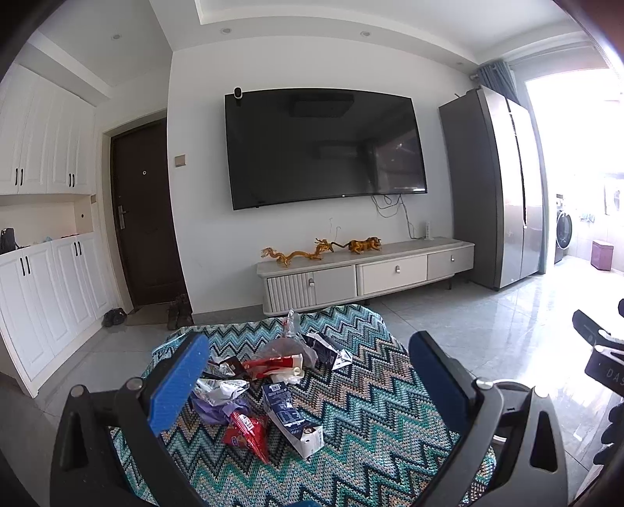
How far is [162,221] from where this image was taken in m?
2.091

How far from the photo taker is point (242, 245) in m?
1.692

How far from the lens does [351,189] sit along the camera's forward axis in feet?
5.670

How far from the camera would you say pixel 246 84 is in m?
1.444

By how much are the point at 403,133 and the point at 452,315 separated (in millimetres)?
1495

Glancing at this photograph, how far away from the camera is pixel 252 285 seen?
5.794 ft

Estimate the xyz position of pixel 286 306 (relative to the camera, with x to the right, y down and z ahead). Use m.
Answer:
(-0.150, 0.288, 1.554)

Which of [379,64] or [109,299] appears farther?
[109,299]

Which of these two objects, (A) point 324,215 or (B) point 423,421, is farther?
(A) point 324,215

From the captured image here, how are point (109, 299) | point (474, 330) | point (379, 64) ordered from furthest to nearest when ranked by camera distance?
point (109, 299), point (379, 64), point (474, 330)

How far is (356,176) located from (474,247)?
4.154 feet

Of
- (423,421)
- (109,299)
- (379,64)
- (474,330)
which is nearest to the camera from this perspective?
(423,421)

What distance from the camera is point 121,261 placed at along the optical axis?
206.9cm

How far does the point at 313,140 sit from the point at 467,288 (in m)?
1.796

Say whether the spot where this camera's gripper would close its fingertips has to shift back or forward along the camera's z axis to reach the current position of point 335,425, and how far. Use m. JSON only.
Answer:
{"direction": "forward", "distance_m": 0.172}

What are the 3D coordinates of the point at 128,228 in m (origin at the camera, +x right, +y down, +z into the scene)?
(-1.946, -0.370, 2.038)

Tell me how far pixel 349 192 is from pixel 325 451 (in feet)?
5.564

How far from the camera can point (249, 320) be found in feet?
5.485

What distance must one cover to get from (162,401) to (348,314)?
64.1 cm

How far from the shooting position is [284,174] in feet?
5.248

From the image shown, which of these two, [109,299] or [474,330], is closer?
[474,330]

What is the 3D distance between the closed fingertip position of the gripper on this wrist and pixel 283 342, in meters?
0.322

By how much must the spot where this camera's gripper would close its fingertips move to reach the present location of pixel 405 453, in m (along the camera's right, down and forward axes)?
(0.132, 0.224, 0.097)

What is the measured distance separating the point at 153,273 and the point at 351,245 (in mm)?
2040

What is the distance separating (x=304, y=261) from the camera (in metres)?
1.643

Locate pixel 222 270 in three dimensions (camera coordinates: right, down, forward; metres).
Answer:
(-0.641, 0.059, 1.710)

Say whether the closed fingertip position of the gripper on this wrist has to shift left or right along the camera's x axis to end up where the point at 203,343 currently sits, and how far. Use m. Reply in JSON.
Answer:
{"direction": "left", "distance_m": 0.048}
